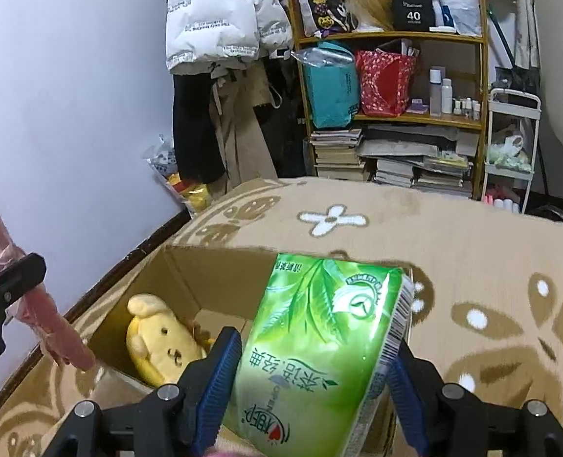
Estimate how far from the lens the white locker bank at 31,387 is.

no white locker bank in this image

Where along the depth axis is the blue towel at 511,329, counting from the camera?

no blue towel in this image

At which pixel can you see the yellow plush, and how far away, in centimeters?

166,346, 24.5 centimetres

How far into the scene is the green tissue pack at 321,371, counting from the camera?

about 8.2 centimetres

